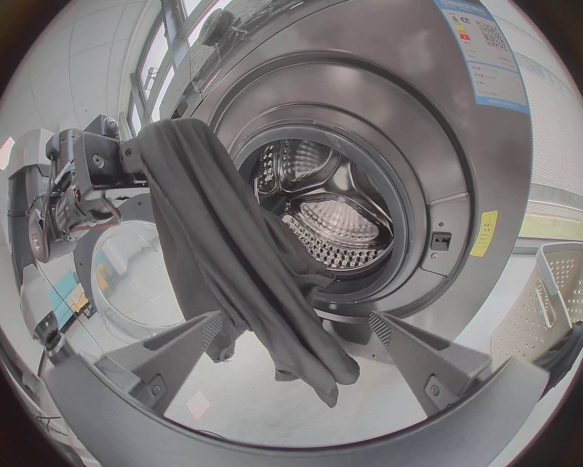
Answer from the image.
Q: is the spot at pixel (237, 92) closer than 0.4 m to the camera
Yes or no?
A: Yes.
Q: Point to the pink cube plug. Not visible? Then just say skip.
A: skip
